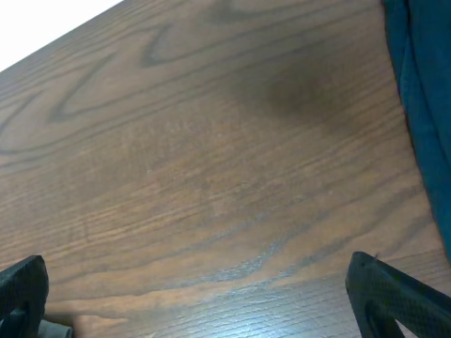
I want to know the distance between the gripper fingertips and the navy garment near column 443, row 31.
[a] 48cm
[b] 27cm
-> [b] 27cm
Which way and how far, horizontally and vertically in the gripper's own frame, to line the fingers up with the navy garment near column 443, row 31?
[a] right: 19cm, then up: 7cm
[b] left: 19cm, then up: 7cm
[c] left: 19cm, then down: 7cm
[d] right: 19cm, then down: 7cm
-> [a] right: 19cm, then up: 7cm
